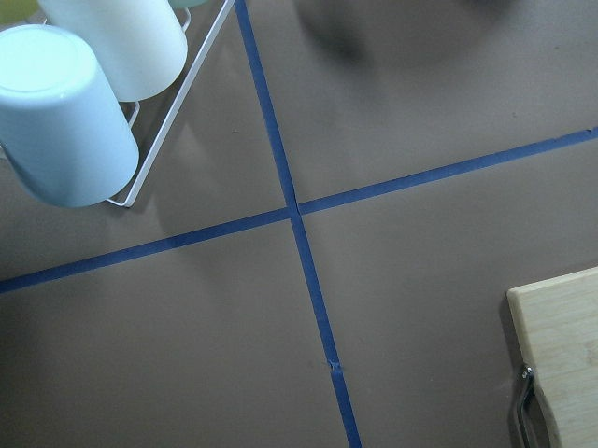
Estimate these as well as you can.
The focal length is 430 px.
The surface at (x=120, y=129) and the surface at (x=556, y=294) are 34.8 cm apart.
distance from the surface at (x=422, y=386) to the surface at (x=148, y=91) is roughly 30.5 cm
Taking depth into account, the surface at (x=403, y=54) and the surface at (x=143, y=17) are 22.1 cm apart.
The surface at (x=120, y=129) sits 25.8 cm from the camera.
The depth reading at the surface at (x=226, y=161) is 36.5 cm.
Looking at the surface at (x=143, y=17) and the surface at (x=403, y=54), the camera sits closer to the surface at (x=143, y=17).
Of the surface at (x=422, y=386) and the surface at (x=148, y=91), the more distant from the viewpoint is the surface at (x=422, y=386).
